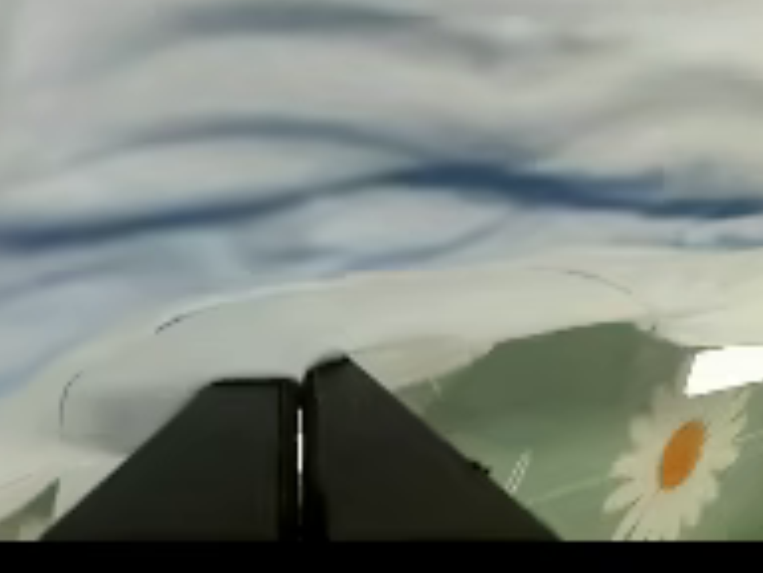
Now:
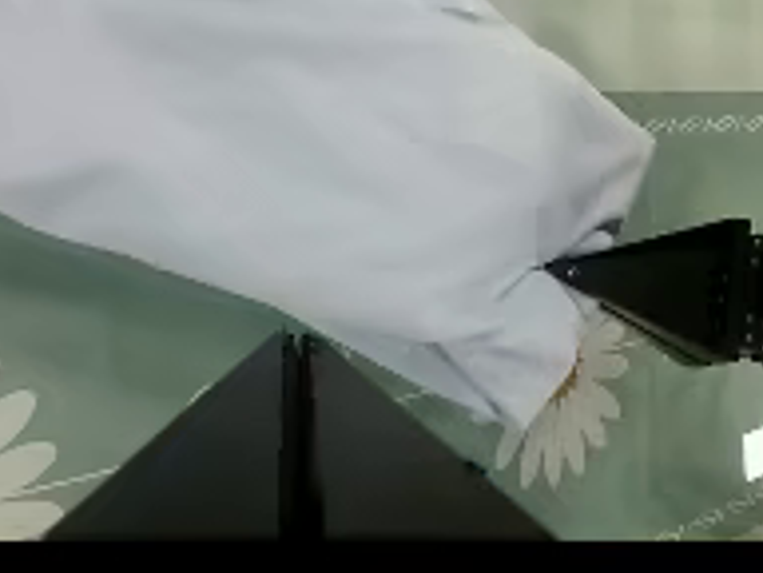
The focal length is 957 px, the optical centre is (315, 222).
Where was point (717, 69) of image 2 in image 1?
out of view
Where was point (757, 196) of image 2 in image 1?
out of view
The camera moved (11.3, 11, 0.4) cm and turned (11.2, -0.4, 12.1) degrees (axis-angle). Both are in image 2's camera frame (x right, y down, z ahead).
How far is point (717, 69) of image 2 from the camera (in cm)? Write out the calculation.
Match in image 1: out of view, so can't triangulate
Estimated depth: about 54.1 cm
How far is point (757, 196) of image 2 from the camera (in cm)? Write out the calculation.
Match in image 1: out of view, so can't triangulate
Estimated depth: about 56.8 cm
